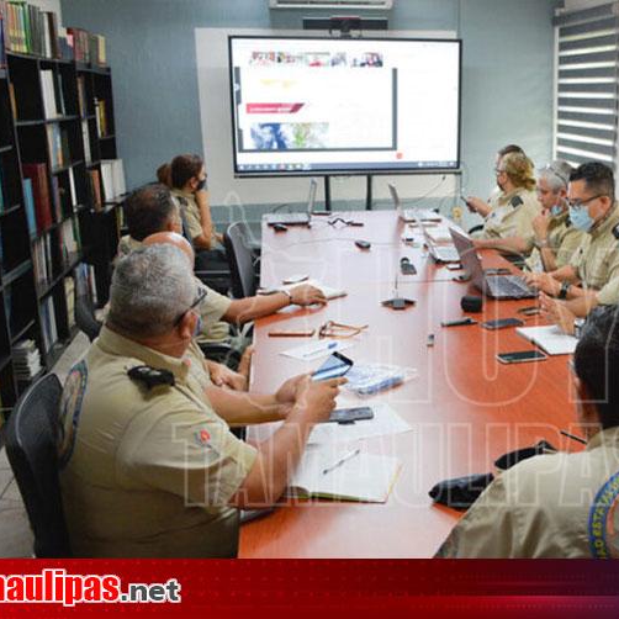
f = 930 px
Measured from the camera, the notebook at (343,475) is 180 centimetres away.
Between the laptop computer at (488,280) and the conference room table, the object deeper in the scene is the laptop computer.
The actual length of the laptop computer at (488,280) is close to 35 centimetres.
Straight-line distance, the conference room table at (435,398) to the laptop computer at (488,280): 116 centimetres.
